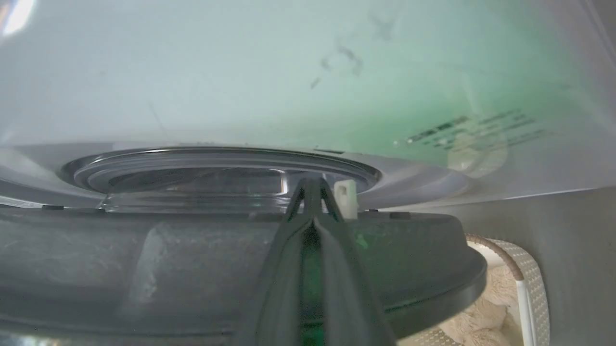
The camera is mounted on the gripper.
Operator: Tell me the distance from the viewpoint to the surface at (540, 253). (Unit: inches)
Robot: 15.0 in
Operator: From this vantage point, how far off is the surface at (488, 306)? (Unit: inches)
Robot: 14.9 in
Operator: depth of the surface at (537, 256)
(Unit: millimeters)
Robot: 383 mm
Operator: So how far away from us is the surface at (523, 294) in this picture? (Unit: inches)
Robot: 11.1 in
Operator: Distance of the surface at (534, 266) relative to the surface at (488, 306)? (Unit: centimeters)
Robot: 10.0 cm
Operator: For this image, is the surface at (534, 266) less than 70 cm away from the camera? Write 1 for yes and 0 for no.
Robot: 1
